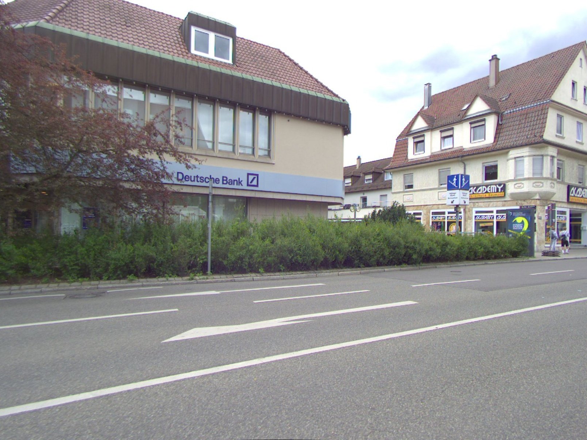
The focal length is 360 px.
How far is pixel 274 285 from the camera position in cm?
873

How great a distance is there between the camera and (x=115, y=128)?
31.0 ft

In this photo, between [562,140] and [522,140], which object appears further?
[562,140]

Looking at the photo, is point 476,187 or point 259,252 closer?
point 259,252

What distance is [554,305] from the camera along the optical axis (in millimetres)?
6704

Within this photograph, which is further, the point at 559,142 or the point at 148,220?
the point at 559,142

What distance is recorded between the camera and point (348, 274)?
11.2 meters

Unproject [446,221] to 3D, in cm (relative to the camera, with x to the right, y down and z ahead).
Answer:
(1522, 12, 3638)

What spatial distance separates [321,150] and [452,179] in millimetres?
6739

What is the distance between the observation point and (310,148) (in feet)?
62.9

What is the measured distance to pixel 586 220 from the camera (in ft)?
97.7

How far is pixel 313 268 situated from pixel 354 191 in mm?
34138

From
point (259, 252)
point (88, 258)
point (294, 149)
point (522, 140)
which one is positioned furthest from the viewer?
point (522, 140)

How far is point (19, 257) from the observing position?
883 centimetres

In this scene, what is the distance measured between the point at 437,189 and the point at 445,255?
17.3m

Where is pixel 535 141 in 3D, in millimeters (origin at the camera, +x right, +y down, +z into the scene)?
(16306, -5079, 24954)

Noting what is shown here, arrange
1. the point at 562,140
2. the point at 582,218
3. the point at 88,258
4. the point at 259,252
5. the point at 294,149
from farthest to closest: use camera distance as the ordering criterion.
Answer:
the point at 582,218 > the point at 562,140 > the point at 294,149 > the point at 259,252 > the point at 88,258

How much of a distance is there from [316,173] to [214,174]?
5782 mm

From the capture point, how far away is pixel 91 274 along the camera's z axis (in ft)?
30.5

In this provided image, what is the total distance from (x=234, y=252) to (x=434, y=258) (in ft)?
29.8

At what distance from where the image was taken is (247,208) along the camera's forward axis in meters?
18.0

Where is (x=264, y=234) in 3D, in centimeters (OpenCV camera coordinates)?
(-101, 49, 1254)

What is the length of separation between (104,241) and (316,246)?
640 centimetres
